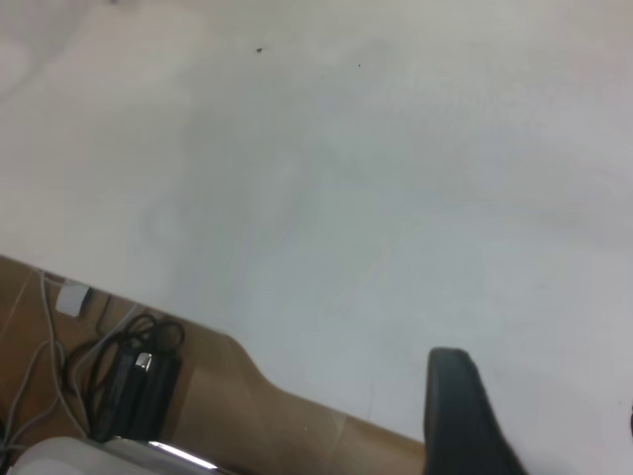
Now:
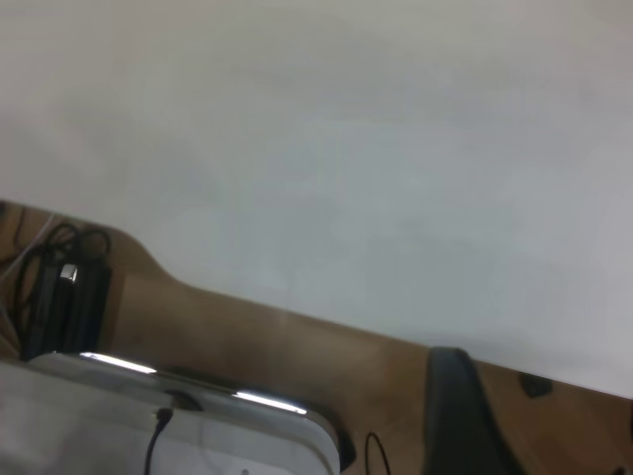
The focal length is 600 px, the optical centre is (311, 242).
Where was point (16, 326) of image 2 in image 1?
[87, 408]
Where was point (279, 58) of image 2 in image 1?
[371, 197]
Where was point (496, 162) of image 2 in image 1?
[563, 301]
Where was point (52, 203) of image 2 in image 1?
[169, 306]
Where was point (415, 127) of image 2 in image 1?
[489, 264]
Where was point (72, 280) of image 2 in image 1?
[145, 368]
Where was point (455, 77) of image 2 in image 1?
[526, 223]
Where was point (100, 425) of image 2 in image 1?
out of view
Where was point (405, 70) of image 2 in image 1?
[481, 214]
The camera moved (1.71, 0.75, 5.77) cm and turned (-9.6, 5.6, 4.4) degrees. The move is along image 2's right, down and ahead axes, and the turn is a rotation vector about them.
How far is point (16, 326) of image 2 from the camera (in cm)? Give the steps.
Same point in image 1: (87, 408)
Lens distortion: small
Corrected for the turn = (87, 408) rotated by (9.6, -5.6, -4.4) degrees = (36, 327)
Shift in x = 36 - 16 = 20 px
Pixels from centre = 36 - 311 = -275 px
Depth = (focal length × move right - pixels from centre × move ahead) / shift = (600 × 1.71 - (-275) × 5.77) / 20 = (1026 - (-1586.75)) / 20 = 2612.75 / 20 = 130.6 cm
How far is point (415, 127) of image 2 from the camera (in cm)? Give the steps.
Same point in image 1: (489, 264)
Lens distortion: small
Corrected for the turn = (489, 264) rotated by (9.6, -5.6, -4.4) degrees = (425, 152)
Shift in y = 152 - 127 = 25 px
Pixels from centre = 152 - 242 = -90 px
Depth = (focal length × move down - pixels from centre × move ahead) / shift = (600 × 0.75 - (-90) × 5.77) / 25 = (450 - (-519.3)) / 25 = 969.3 / 25 = 38.8 cm
